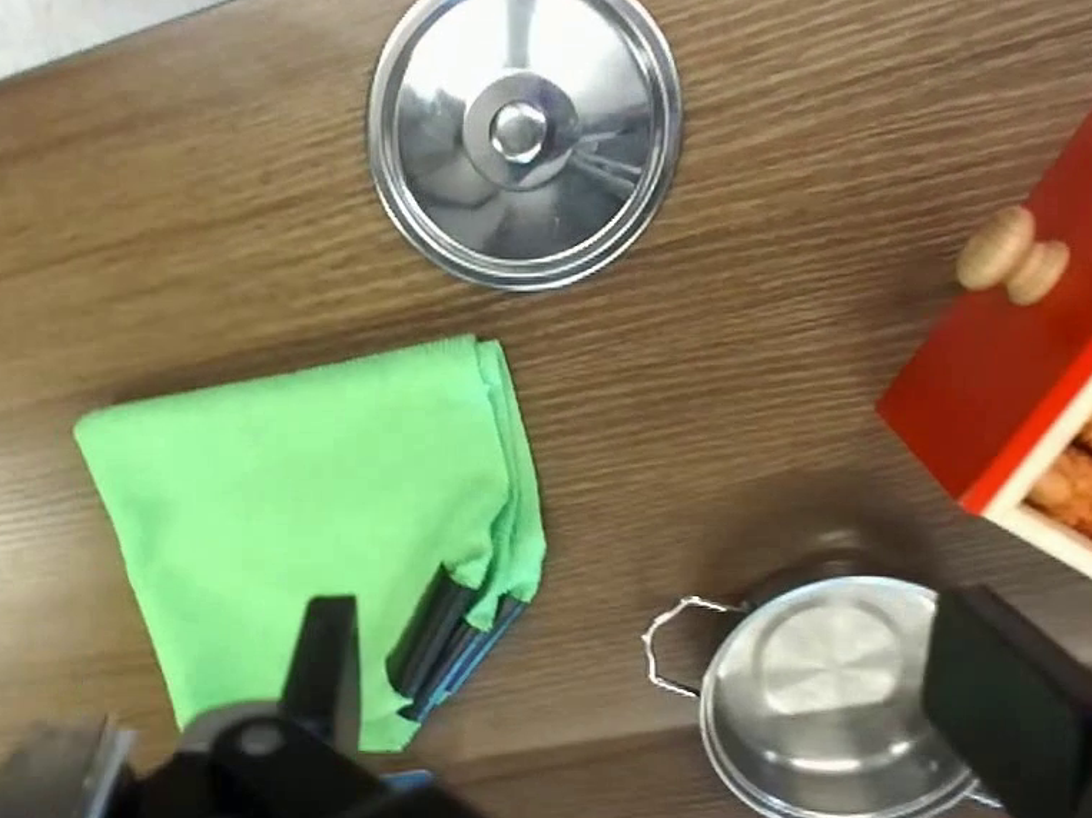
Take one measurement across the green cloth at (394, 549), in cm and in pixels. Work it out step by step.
Actual size ~ 15.7 cm
Endpoints: (139, 602), (540, 520)
Size in pixels = sqrt((540 - 139)**2 + (602 - 520)**2) = 409 px
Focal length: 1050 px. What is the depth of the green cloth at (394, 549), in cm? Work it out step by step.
Distance = focal length * actual size / size in pixels = 1050 * 15.7 / 409 = 40.3 cm
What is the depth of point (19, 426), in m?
0.393
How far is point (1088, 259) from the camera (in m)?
0.267
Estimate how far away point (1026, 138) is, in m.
0.311
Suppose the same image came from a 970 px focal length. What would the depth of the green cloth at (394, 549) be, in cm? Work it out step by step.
Distance = focal length * actual size / size in pixels = 970 * 15.7 / 409 = 37.2 cm
